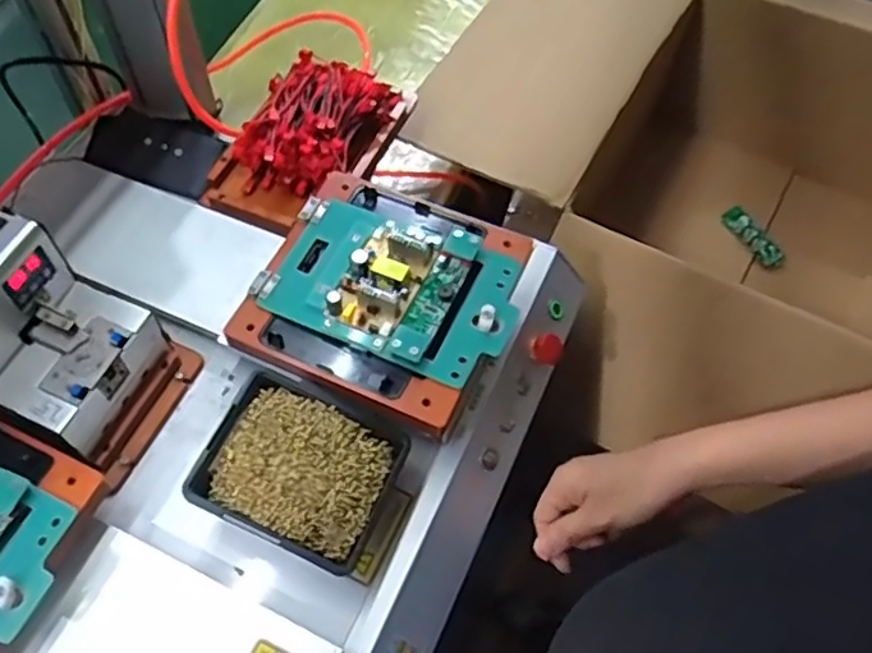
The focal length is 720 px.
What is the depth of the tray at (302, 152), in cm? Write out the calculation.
Opposite edges: (353, 66), (255, 222)
True span ≈ 19.1 cm
Apparent span = sqrt((353 - 255)^2 + (222 - 66)^2) = 184 px
Depth = focal length * true span / apparent span = 720 * 19.1 / 184 = 74.7 cm
